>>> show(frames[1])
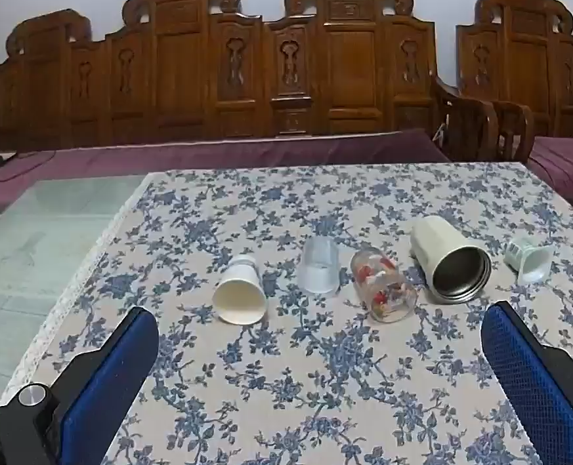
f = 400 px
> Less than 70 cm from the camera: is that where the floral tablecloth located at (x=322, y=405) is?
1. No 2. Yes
2
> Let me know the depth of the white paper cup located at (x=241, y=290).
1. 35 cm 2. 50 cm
2
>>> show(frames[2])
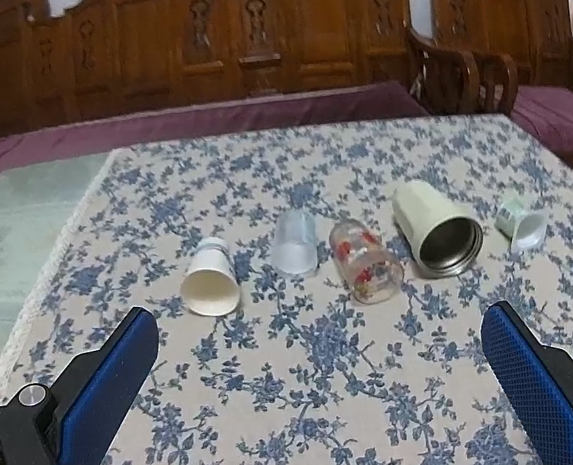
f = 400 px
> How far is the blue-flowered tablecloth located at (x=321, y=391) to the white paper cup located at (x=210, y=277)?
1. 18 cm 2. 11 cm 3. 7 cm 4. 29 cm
1
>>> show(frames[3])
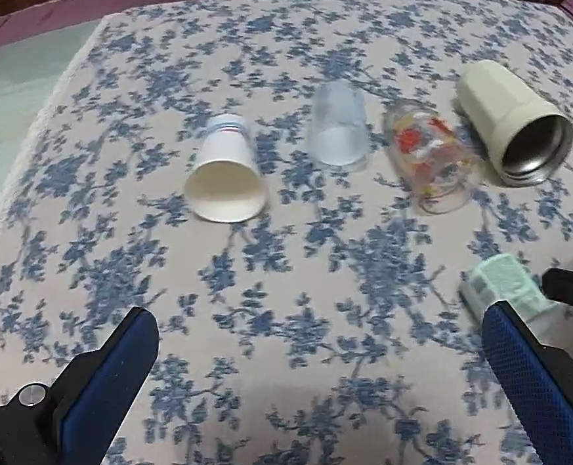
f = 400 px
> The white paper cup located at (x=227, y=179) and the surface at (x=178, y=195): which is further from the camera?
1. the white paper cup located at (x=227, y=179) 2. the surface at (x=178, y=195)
2
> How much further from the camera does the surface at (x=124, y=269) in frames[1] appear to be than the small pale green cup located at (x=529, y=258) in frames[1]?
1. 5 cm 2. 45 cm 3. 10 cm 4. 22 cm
3
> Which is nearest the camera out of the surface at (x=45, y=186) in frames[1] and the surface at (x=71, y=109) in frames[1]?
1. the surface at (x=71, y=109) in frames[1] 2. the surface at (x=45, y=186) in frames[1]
2
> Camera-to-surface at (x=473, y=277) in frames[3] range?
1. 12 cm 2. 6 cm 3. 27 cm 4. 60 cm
3
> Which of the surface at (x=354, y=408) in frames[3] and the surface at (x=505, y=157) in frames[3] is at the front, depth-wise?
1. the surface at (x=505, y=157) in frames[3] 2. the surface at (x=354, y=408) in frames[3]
2
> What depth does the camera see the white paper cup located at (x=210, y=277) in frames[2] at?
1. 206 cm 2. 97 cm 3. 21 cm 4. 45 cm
4
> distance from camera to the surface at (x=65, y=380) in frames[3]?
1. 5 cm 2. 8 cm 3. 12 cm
2
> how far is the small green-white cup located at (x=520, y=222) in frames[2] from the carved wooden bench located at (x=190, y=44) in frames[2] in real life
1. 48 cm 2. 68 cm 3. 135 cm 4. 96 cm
3
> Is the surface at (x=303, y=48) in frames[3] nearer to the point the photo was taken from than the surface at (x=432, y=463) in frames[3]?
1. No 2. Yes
1
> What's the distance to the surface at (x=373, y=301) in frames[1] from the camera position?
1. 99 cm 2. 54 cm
2
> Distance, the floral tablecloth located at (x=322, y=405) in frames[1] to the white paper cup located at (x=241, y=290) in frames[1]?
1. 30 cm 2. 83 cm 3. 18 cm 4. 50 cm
3
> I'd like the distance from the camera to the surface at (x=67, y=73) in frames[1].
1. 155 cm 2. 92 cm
1
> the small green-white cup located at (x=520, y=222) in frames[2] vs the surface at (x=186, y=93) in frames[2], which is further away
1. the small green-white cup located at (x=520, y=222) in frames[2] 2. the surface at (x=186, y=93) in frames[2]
2
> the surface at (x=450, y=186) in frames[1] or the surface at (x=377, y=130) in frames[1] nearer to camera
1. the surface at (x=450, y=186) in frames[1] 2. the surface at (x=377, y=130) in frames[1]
1
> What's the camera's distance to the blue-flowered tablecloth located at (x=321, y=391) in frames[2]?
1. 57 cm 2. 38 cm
2
